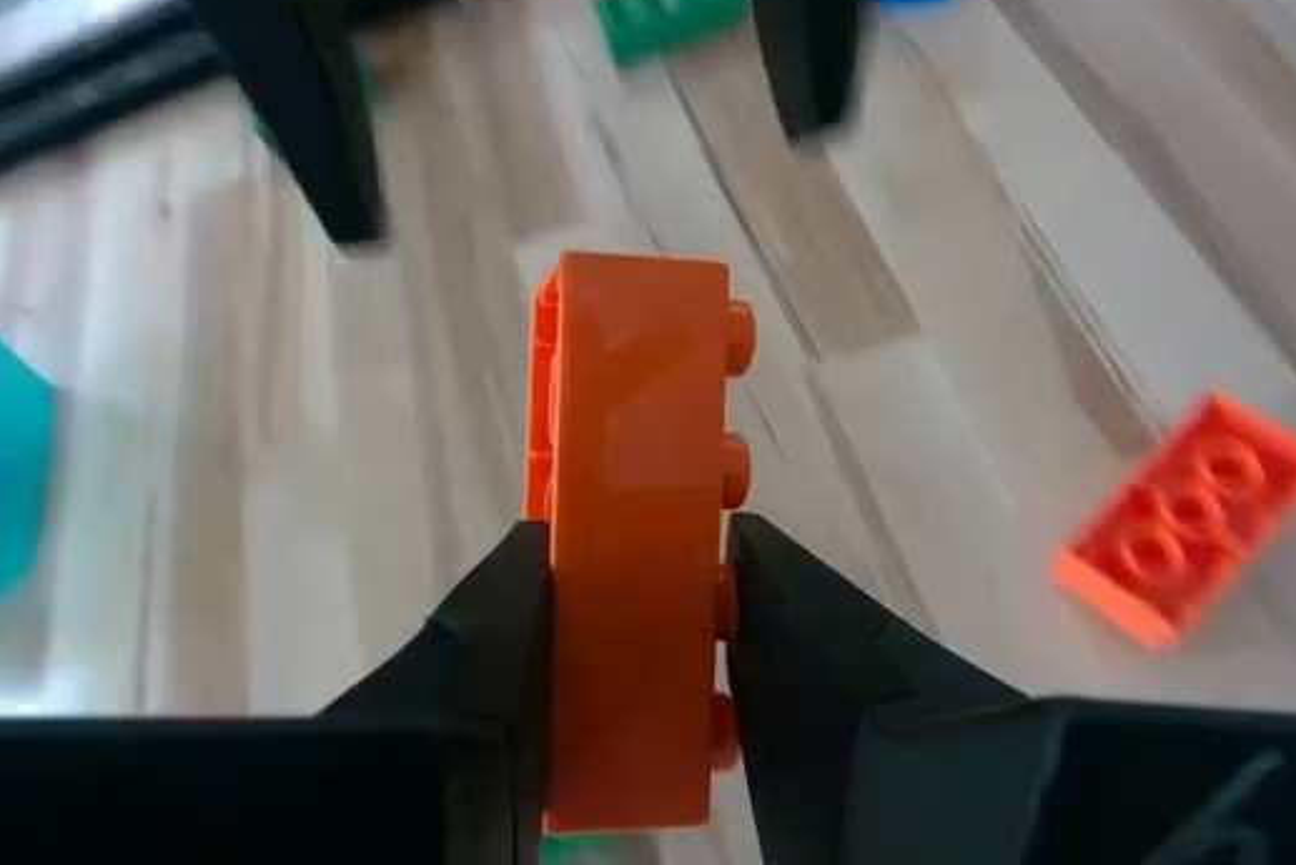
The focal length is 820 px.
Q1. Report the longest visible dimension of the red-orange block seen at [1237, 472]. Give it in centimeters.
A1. Probably 6.5cm.

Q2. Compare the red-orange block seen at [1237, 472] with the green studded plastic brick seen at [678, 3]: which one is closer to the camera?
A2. The red-orange block is closer to the camera.

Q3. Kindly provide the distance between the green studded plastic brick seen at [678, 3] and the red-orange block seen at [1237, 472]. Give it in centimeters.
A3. Looks like 27.3cm.

